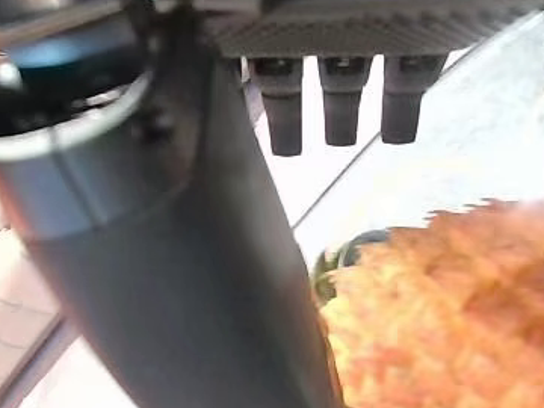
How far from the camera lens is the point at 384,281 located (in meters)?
0.099

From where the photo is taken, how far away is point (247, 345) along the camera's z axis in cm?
6.3

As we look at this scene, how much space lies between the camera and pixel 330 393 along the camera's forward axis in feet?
0.274

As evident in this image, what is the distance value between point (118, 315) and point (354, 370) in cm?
6.0

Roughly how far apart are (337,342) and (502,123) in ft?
0.616

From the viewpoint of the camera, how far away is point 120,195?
0.048m

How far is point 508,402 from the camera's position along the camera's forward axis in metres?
0.096

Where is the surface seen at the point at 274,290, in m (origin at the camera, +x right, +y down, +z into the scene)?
(0.000, 0.012, 0.065)

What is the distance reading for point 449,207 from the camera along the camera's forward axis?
241 millimetres

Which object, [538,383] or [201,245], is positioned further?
[538,383]

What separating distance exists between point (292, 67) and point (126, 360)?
82mm

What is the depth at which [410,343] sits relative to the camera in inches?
3.83

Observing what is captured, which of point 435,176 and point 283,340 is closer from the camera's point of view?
point 283,340

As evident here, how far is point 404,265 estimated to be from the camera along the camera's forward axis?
100mm

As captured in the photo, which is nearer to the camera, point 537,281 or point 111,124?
point 111,124

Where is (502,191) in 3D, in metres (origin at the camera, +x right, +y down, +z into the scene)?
(0.115, -0.007, 0.219)

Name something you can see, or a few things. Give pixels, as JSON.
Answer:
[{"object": "pineapple", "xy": [528, 334]}]
